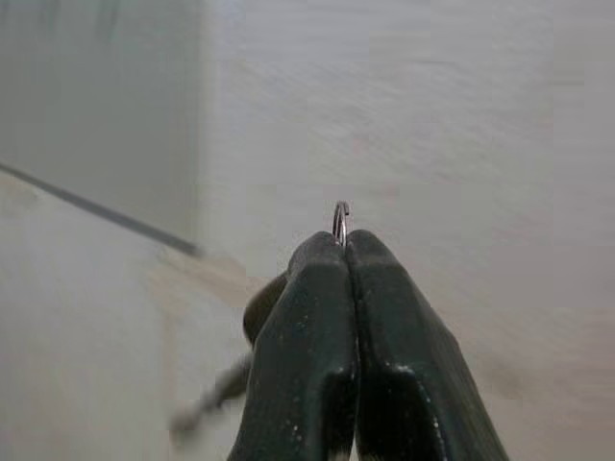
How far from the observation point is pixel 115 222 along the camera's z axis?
0.33 m

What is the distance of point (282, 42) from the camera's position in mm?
209

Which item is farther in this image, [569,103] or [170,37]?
[170,37]

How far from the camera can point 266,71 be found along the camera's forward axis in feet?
0.72

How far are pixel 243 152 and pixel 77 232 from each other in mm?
219

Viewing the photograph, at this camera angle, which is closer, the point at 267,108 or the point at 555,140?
the point at 555,140

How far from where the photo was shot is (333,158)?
213 millimetres

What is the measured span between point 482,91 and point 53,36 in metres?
0.31

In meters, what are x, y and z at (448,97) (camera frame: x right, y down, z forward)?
(0.067, -0.060, 0.178)

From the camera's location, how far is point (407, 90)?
18.5 centimetres

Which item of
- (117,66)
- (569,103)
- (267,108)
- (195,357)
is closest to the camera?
(569,103)

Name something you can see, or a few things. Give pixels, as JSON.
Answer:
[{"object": "keys", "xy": [253, 316]}]

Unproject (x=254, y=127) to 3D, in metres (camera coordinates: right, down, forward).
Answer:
(-0.029, -0.061, 0.233)

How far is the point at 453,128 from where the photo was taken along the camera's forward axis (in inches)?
7.11

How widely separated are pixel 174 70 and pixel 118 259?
177mm

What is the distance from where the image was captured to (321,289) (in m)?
0.07

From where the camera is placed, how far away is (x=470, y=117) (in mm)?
176

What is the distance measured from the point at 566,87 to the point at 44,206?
16.78 inches
